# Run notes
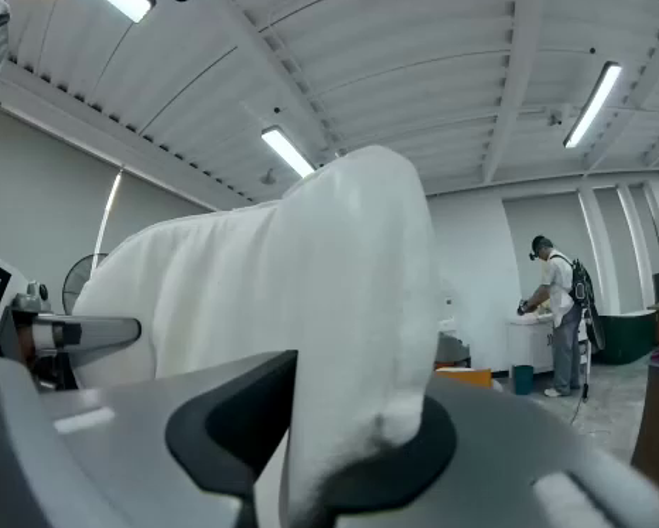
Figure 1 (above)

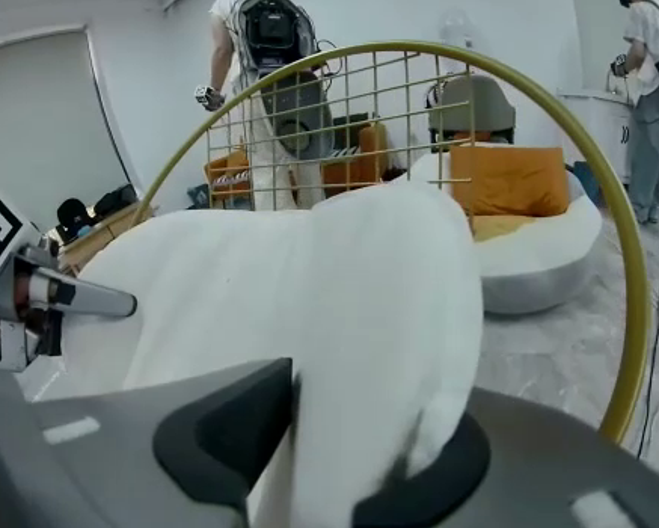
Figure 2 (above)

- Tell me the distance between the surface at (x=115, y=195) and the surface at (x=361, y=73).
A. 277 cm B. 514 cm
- A. 277 cm
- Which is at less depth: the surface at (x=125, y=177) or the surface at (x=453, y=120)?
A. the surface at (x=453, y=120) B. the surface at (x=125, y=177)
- A. the surface at (x=453, y=120)
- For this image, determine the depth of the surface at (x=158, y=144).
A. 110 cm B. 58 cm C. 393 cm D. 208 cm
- D. 208 cm
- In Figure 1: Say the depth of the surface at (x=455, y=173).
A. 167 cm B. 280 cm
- B. 280 cm
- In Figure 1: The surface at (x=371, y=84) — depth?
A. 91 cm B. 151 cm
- B. 151 cm
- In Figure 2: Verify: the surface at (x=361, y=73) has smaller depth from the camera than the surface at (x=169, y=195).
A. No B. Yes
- B. Yes
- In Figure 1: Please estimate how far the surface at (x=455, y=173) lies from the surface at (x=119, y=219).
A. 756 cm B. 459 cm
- B. 459 cm
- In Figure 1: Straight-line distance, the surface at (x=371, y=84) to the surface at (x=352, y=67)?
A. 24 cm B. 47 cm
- A. 24 cm
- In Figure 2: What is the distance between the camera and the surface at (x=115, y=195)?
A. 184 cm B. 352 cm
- A. 184 cm
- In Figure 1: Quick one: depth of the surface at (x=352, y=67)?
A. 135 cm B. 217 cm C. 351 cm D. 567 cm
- A. 135 cm
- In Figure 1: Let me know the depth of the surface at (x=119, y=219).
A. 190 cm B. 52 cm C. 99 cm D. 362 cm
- A. 190 cm
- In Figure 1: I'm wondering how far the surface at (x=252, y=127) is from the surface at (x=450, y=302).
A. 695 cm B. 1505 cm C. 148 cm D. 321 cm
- D. 321 cm
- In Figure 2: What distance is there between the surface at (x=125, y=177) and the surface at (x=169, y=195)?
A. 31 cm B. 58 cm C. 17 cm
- B. 58 cm
